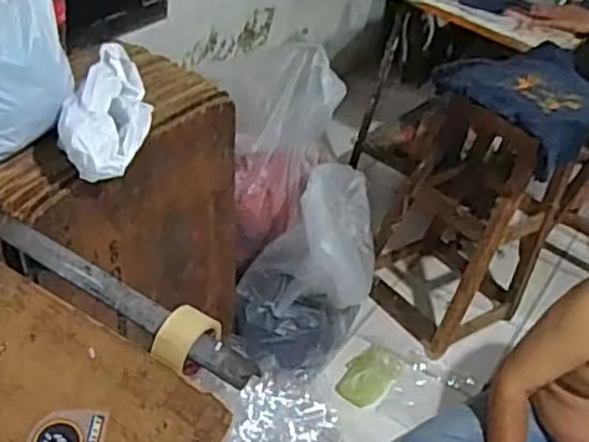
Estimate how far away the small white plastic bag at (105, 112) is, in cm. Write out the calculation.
Opposite edges: (137, 68), (75, 169)
Actual span ≈ 20.6 cm
Apparent span = √((137 − 75)² + (169 − 68)²) = 119 px
Focal length ≈ 710 px
Depth = focal length × actual span ÷ apparent span = 710 × 20.6 ÷ 119 = 122.9 cm
